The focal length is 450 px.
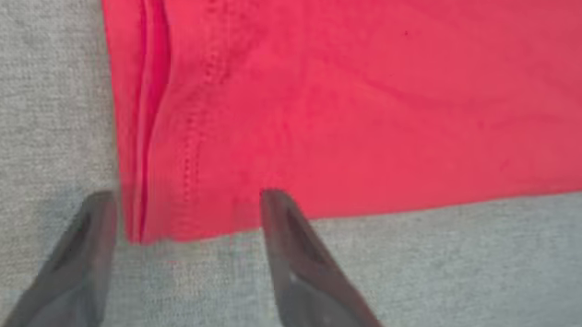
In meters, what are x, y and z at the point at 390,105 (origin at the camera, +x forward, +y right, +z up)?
(0.150, 0.030, 0.018)

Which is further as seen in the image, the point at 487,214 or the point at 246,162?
the point at 487,214

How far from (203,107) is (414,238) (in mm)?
88

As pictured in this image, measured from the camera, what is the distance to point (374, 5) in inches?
5.78

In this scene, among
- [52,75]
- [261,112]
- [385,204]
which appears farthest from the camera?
[385,204]

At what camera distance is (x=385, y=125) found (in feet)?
0.496

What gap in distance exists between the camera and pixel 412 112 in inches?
6.06

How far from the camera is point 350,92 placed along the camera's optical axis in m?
0.144

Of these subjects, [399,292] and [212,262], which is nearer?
[212,262]

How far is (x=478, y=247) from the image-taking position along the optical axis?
0.176 m

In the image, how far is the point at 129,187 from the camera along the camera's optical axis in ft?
0.387

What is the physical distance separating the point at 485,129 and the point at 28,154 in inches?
5.73

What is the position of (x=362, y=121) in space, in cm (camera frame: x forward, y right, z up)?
(14.7, 2.1, 1.3)

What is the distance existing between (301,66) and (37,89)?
0.243 ft

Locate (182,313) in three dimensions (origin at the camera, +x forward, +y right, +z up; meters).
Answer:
(0.132, -0.032, -0.045)

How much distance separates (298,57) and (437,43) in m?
0.050

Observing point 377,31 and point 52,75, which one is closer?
point 52,75

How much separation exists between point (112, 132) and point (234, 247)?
5.0 centimetres

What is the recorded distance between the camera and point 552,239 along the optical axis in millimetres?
189

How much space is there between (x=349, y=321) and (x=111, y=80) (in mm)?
83

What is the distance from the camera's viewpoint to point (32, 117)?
0.359 ft

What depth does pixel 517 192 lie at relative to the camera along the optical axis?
6.99 inches

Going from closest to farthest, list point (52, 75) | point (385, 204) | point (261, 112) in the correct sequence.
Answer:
point (52, 75)
point (261, 112)
point (385, 204)
